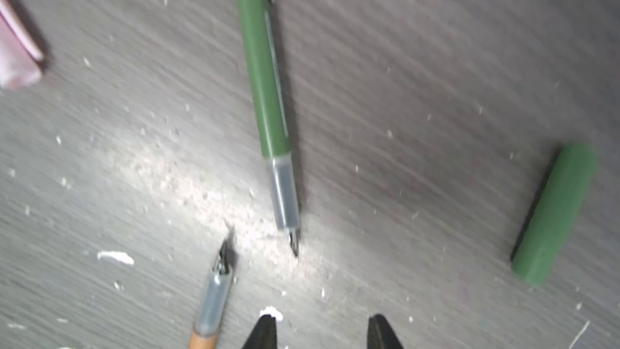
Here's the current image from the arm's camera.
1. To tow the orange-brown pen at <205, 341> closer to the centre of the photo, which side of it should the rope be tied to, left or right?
right
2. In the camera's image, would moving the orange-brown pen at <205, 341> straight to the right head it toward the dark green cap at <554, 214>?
yes
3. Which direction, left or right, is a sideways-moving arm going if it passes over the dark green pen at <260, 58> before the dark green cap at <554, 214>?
right
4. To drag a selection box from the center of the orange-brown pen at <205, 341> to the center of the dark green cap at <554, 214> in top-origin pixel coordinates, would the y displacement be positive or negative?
negative
